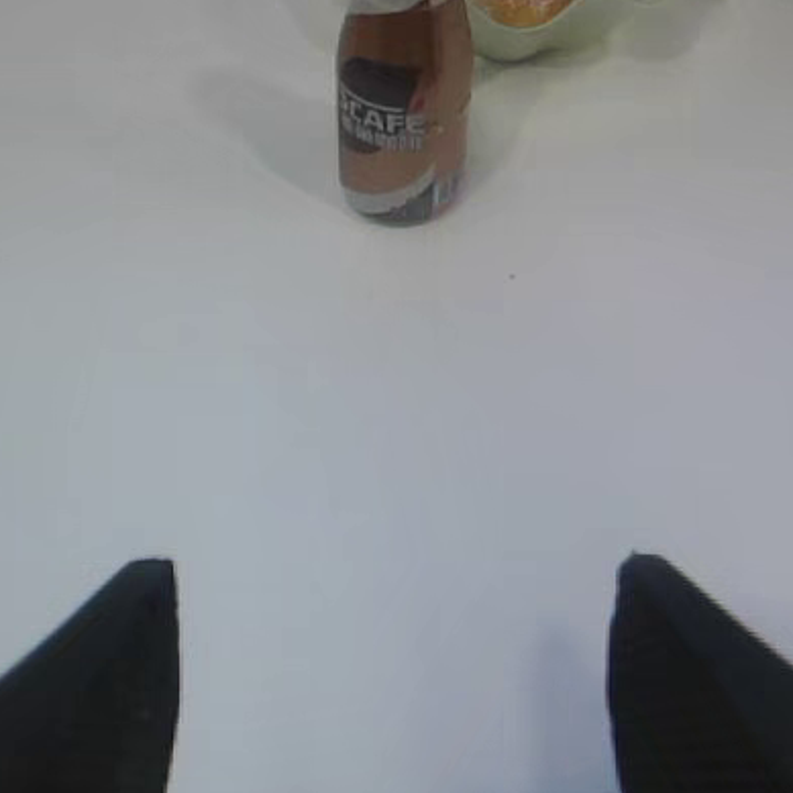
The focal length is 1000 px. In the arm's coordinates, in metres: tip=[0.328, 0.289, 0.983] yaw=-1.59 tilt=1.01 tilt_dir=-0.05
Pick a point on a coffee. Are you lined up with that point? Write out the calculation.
Coffee: pixel (398, 80)
Where the gripper would land if lowered vertically: below the picture
Gap right in the picture ≈ 0.011 m
Gap up in the picture ≈ 0.282 m
Picture right, in the arm's axes = (cos(yaw), sin(yaw)) = (cos(-1.59), sin(-1.59)) = (-0.019, -1.000)
Picture up, in the arm's axes = (-sin(yaw), cos(yaw)) = (1.000, -0.019)
Move = gap right · picture right + gap up · picture up = 0.011 · (-0.019, -1.000) + 0.282 · (1.000, -0.019) = (0.282, -0.016) m
Goal = tip + move = (0.328, 0.289) + (0.282, -0.016) = (0.610, 0.273) m
Distance to move = √(0.282² + (-0.016)²) = 0.282 m
Lined up (within 0.02 m)? 0.282 ≥ 0.02, so no
